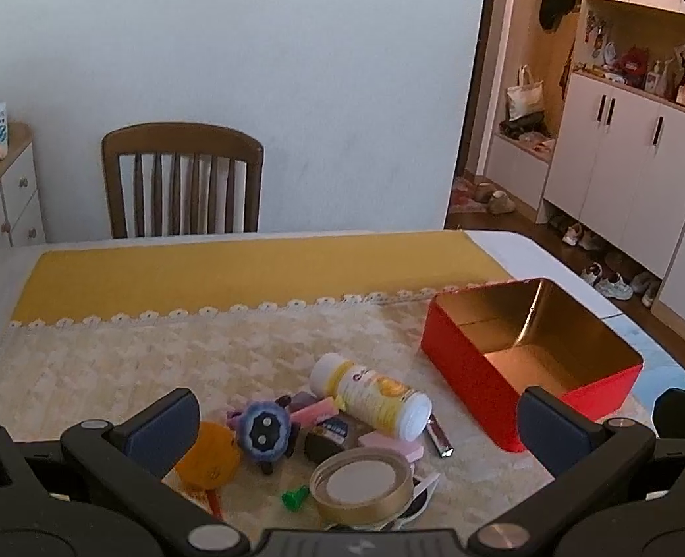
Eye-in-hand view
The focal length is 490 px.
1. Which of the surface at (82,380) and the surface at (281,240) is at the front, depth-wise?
The surface at (82,380)
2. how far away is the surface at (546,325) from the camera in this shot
0.59 metres
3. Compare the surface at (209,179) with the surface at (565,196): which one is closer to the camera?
The surface at (209,179)
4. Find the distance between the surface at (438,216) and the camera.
1.66 metres
